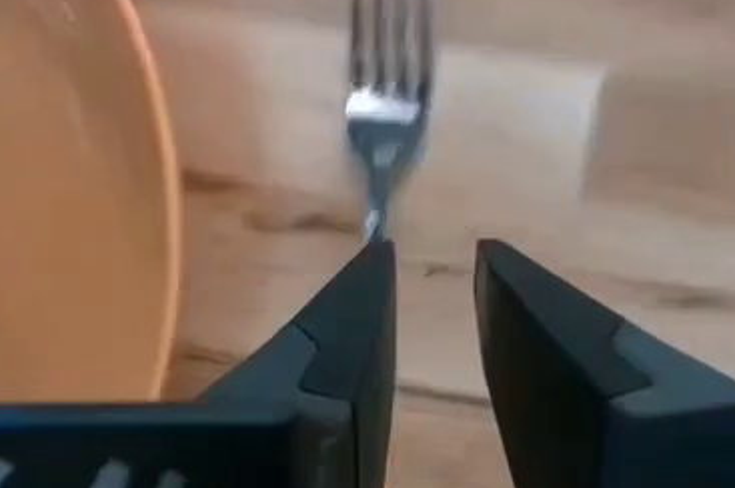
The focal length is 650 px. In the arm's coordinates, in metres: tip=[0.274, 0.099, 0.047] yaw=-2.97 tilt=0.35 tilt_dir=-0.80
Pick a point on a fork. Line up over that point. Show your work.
Fork: at (385, 65)
Going straight down, the gripper lands at: (469, 209)
Offset right in the picture ≈ -0.022 m
Offset up in the picture ≈ 0.037 m
Picture right, in the arm's axes = (cos(yaw), sin(yaw)) = (cos(-2.97), sin(-2.97)) = (-0.985, -0.171)
Picture up, in the arm's axes = (-sin(yaw), cos(yaw)) = (0.171, -0.985)
Move = offset right × picture right + offset up × picture up = -0.022 × (-0.985, -0.171) + 0.037 × (0.171, -0.985) = (0.028, -0.033) m
Target = tip + move = (0.274, 0.099) + (0.028, -0.033) = (0.302, 0.066) m
Length of the move = √(0.028² + (-0.033)²) = 0.043 m
Already lined up (within 0.02 m)? 0.043 ≥ 0.02, so no
